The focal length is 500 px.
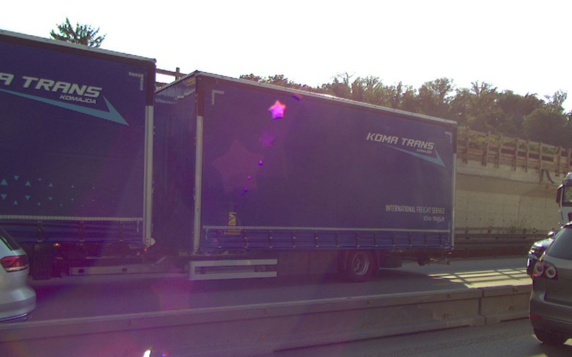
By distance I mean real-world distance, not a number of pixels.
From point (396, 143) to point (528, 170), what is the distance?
66.7 ft

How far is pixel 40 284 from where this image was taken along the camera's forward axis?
4.66m

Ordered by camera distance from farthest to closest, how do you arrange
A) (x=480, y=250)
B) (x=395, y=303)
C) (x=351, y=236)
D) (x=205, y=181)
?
1. (x=480, y=250)
2. (x=351, y=236)
3. (x=205, y=181)
4. (x=395, y=303)

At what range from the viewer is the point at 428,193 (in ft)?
43.6

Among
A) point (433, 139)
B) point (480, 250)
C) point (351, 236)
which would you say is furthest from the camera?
point (480, 250)

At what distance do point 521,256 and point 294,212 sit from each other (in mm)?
5494

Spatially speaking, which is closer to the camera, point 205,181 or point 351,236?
point 205,181

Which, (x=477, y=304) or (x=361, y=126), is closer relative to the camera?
(x=477, y=304)

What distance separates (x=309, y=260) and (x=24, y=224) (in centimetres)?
690

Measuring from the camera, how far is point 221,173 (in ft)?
31.2

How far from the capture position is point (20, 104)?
7359 mm

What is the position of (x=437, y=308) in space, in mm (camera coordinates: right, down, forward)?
(2041, 1701, 7031)

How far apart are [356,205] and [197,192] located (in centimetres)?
410

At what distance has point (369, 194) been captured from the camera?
1200 cm

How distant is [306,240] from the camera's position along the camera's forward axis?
35.3ft

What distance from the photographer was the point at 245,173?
9.87 meters

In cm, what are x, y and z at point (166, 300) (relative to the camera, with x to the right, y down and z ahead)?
(-188, 185, 769)

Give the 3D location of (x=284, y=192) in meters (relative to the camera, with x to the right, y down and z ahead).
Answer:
(-0.04, 0.27, 10.46)

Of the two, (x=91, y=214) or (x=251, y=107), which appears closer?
(x=91, y=214)

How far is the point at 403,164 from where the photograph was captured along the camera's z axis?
12.8 metres

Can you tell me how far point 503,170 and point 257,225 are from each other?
21.9m

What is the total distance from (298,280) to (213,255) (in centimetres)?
206

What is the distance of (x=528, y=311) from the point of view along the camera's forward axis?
17.4ft
